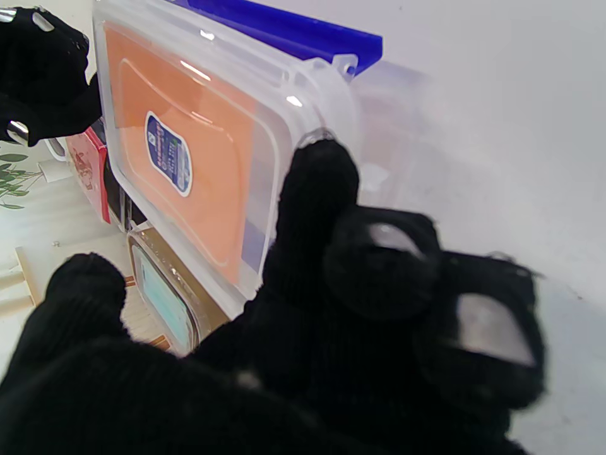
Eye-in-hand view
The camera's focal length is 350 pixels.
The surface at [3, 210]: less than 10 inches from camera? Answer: Nope
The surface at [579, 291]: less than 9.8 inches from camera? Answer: Yep
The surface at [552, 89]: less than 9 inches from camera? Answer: Yep
